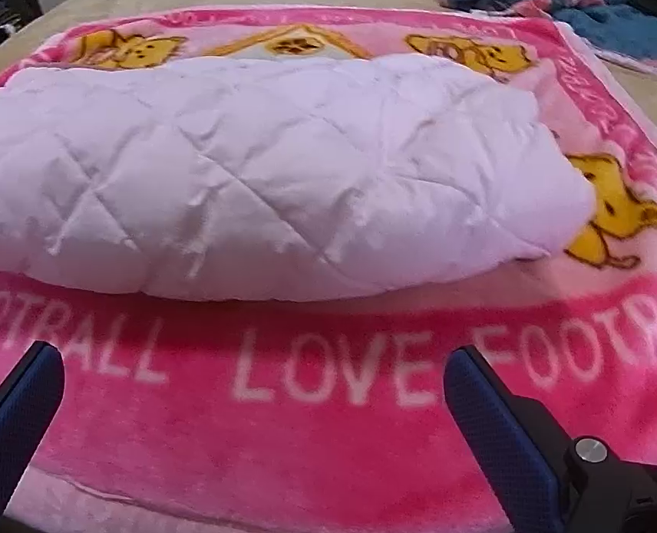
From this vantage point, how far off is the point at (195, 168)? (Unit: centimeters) 27.2 centimetres
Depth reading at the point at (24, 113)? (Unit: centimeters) 32.5 centimetres
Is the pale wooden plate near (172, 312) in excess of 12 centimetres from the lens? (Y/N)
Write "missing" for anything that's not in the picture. missing
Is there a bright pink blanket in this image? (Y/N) Y
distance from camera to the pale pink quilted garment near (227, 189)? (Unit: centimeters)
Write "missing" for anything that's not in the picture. 26.5 centimetres
